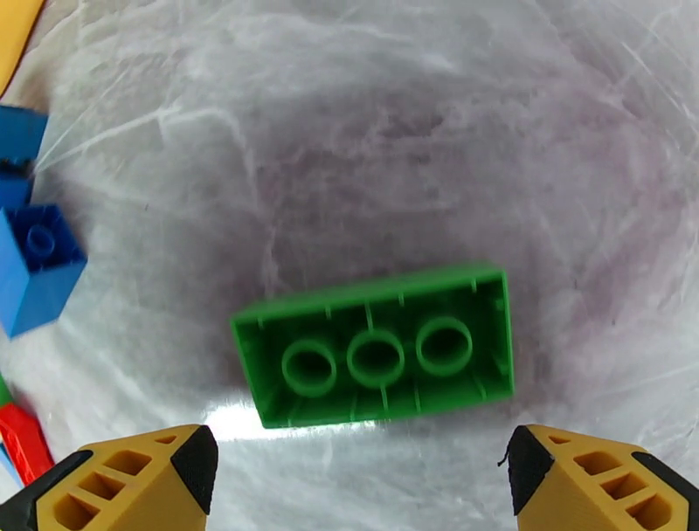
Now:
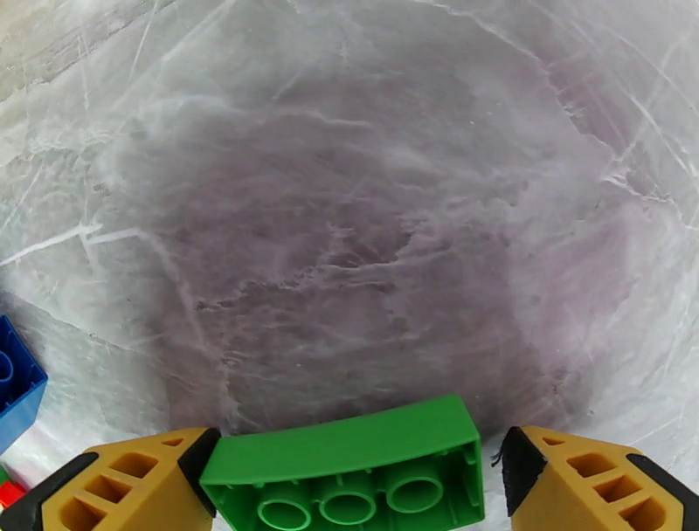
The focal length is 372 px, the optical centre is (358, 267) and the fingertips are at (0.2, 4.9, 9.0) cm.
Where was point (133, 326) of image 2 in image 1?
[192, 192]
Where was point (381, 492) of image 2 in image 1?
[410, 346]
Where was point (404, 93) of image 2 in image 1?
[438, 21]
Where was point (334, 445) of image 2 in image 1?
[368, 286]
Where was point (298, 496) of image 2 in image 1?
[326, 343]
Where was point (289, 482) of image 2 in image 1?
[322, 314]
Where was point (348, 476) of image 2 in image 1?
[379, 317]
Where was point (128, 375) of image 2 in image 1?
[174, 244]
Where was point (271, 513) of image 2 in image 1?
[295, 370]
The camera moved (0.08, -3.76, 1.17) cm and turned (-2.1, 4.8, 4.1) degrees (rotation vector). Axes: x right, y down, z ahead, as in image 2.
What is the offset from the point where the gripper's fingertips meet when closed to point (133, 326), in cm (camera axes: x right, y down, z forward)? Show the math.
Match in image 1: (192, 192)
Lens distortion: too large to triangulate
Depth ≈ 8.3 cm
Right of the camera ≈ -6.0 cm
Down from the camera ≈ 1.6 cm
From the fingertips = (right, down, depth) - fingertips = (-6.0, 1.6, 8.3) - (0.2, 4.9, 9.0) = (-6.2, -3.3, -0.7) cm
Between the fingers? no
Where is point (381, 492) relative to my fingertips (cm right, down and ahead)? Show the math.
Match in image 1: (410, 346)
Lens distortion: too large to triangulate
Depth ≈ 7.3 cm
Right of the camera ≈ 0.5 cm
Down from the camera ≈ 5.2 cm
From the fingertips = (right, down, depth) - fingertips = (0.5, 5.2, 7.3) - (0.2, 4.9, 9.0) = (0.3, 0.3, -1.7) cm
Between the fingers? yes
